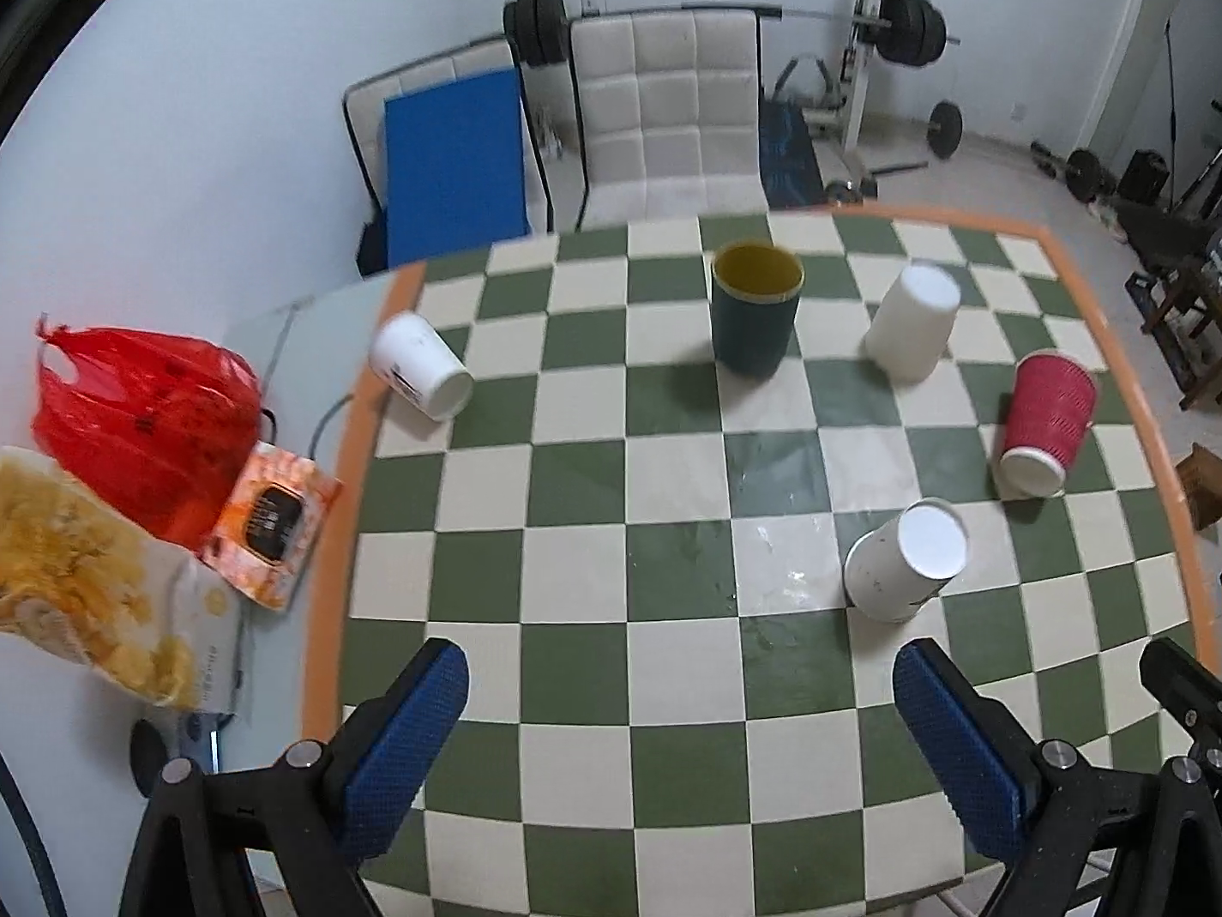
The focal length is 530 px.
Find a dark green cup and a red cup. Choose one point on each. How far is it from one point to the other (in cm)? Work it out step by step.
Dark green cup: pixel (757, 280), depth ≈ 41.0 cm
Red cup: pixel (1052, 388), depth ≈ 37.5 cm
Gap across the image ≈ 27.9 cm
Depth gap = 41.0 − 37.5 = 3.5 cm
Total distance = √(gap across the image² + depth gap²) = √(27.9² + 3.5²) = 28.1 cm
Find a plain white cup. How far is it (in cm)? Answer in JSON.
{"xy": [409, 353], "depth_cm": 41.8}
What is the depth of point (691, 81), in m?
0.895
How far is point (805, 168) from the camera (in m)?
1.527
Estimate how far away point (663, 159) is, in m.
1.052
